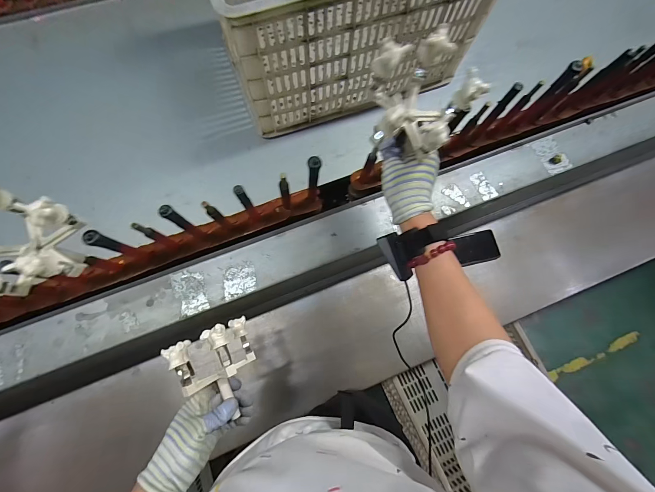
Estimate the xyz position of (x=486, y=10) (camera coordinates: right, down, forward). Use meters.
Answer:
(0.269, -0.398, 0.490)

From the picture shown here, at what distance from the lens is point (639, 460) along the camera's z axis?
4.035ft

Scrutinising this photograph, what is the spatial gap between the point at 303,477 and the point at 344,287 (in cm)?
47.3

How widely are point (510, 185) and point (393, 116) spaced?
0.43 meters

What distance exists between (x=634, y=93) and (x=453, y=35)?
45.5 centimetres

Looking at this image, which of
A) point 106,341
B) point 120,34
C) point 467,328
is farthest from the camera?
point 120,34

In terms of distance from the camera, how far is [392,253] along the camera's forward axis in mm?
415

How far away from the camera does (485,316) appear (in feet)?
1.07

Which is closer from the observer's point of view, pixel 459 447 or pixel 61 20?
pixel 459 447

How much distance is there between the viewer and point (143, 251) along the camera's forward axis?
50.5cm

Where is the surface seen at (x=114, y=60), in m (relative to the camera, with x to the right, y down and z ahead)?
(-0.495, -0.432, 0.675)

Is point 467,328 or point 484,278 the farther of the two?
point 484,278

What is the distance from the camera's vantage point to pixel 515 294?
2.451 feet

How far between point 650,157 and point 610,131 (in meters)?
0.28

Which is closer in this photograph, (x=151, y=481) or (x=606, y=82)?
(x=151, y=481)

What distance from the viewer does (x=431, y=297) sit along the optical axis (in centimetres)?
35.8

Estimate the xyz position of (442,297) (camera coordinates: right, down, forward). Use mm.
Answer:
(138, 62, 346)

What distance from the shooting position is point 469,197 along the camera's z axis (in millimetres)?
591

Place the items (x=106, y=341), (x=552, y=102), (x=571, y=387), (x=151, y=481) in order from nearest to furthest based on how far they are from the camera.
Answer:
1. (x=151, y=481)
2. (x=106, y=341)
3. (x=552, y=102)
4. (x=571, y=387)

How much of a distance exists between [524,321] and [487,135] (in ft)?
3.92

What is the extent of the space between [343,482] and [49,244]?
417mm

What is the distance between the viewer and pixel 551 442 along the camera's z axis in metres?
0.21

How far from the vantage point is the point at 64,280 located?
50.3cm
